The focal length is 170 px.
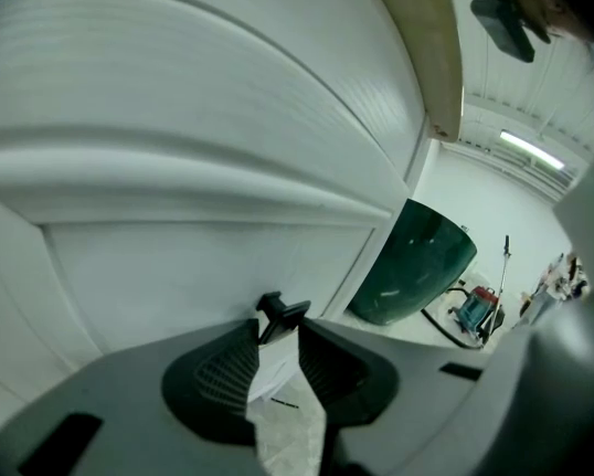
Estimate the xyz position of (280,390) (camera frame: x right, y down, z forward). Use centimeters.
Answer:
(-4.0, 50.1, 43.3)

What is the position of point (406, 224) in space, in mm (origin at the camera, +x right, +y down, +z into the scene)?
(397, -47, 554)

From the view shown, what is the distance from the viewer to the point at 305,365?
8.7 centimetres

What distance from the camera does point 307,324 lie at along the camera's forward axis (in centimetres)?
9.4

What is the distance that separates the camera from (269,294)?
104 millimetres

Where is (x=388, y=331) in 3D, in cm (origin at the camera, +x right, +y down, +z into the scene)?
(55.8, 56.0, 87.9)

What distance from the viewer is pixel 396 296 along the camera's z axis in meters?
0.76

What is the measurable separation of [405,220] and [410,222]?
1.8 cm

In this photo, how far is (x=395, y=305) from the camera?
2.575 ft

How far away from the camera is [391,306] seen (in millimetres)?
799

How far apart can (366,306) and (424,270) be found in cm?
36.3

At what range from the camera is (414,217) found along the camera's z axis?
522 millimetres

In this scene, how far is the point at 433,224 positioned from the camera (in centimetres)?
51.3

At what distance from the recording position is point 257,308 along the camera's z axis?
0.10 metres
